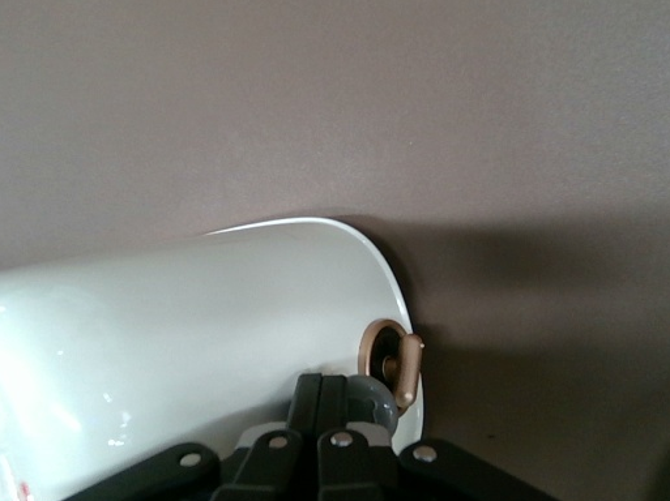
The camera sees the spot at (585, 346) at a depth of eight inches.
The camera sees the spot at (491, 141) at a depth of eight inches.
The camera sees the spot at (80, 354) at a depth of five inches.
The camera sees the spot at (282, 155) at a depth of eleven inches.
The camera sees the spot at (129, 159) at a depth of thirteen inches.
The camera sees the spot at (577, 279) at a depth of eight inches.
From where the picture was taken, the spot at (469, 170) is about eight inches away.
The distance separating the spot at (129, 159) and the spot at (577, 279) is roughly eleven inches.
